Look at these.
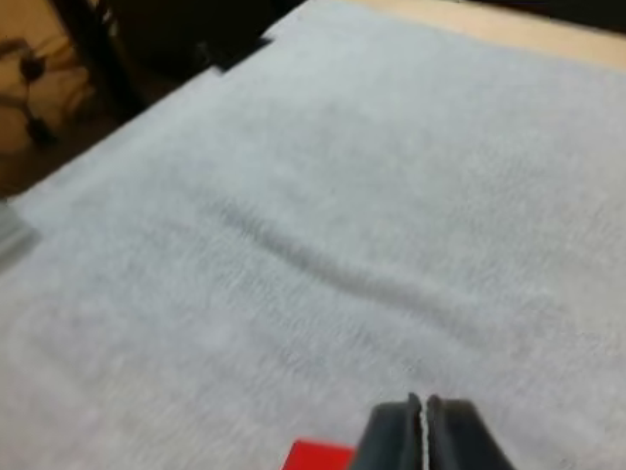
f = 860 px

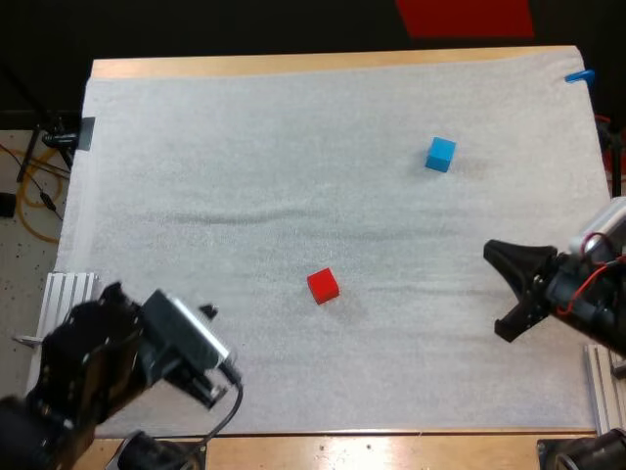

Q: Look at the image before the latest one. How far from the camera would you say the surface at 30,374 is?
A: About 24.0 inches.
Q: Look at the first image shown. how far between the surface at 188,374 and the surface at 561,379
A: About 9.4 inches.
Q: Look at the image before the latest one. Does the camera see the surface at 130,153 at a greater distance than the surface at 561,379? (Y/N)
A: Y.
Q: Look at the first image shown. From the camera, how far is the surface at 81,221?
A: About 28.6 inches.
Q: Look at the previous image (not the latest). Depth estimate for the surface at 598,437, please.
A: About 18.1 inches.
